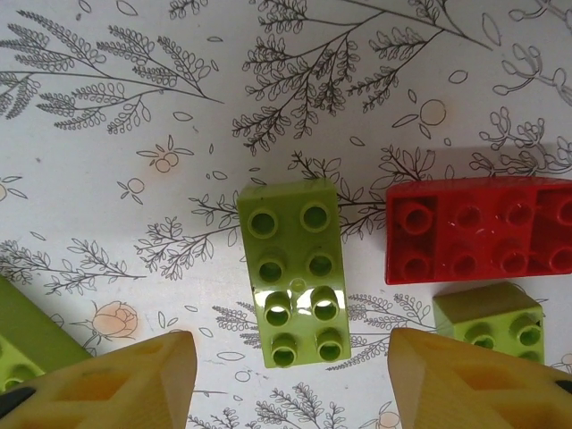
Q1. What's the approach-axis offset to the lime-green brick located at [294, 273] from the fingertips? [centimetres]
A1. 2.7 cm

Q2. To point the jaws dead-on at the lime-green brick located at [294, 273], how much should they move horizontally and vertically in the end effector's frame? [centimetres]
A2. 0.1 cm to the right, 0.5 cm up

Q3. the 3d offset from hand to the red brick located at [478, 231] in hand frame
[centimetres]
A3. 6.0 cm to the right, 2.0 cm up, 2.8 cm forward

